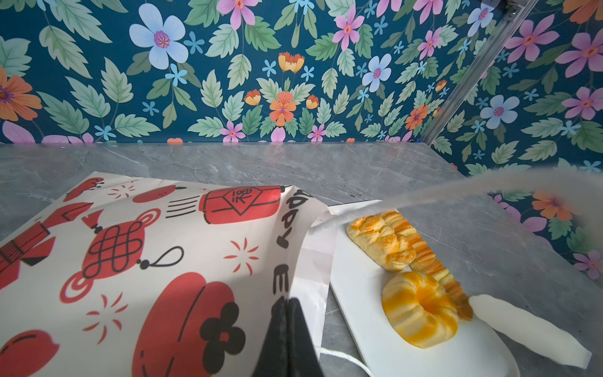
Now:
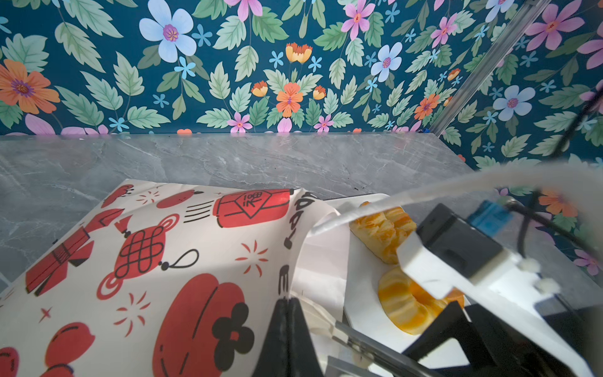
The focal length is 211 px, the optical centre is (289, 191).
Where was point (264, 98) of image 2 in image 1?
[257, 107]
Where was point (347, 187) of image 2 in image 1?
[343, 194]
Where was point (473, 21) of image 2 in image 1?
[456, 35]
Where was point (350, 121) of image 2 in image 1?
[344, 130]
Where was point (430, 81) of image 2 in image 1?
[419, 92]
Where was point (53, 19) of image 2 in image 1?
[37, 22]
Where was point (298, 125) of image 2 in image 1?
[292, 135]
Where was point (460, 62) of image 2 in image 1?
[447, 74]
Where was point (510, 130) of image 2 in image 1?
[498, 138]
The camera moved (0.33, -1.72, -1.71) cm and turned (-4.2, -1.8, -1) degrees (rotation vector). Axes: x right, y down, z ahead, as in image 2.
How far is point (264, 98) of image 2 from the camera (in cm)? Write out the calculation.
Match in image 1: (257, 107)
Lens distortion: small, but non-square pixels can throw off triangulation
Depth by eye ≈ 51.2 cm
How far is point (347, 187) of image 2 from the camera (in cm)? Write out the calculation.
Match in image 1: (343, 194)
Lens distortion: small
Without the rotation = (343, 194) rotated by (4.2, 1.8, 1) degrees = (350, 179)
Disparity in y = 179 - 187 = -8 px, too small to triangulate
Depth by eye ≈ 48.5 cm
